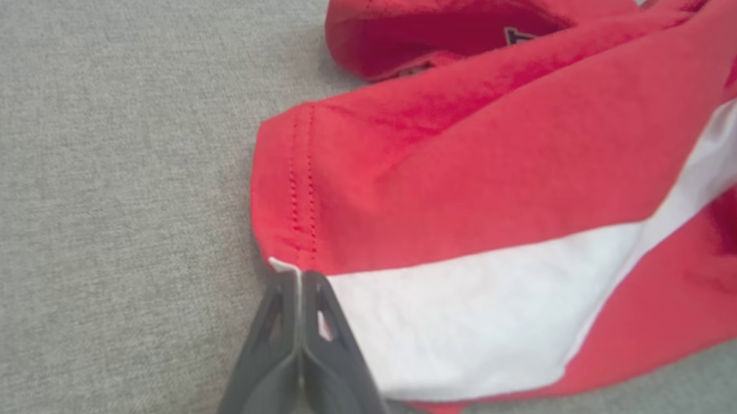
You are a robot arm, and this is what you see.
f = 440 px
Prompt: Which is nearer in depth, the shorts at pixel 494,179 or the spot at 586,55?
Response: the shorts at pixel 494,179

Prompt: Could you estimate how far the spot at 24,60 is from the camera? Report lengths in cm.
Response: about 14.1 cm

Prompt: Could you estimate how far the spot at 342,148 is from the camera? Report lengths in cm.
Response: about 13.3 cm

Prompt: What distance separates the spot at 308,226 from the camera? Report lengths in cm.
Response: about 12.1 cm

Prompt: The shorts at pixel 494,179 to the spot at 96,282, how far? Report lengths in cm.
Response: about 11.0 cm

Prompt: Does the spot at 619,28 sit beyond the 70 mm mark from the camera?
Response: yes

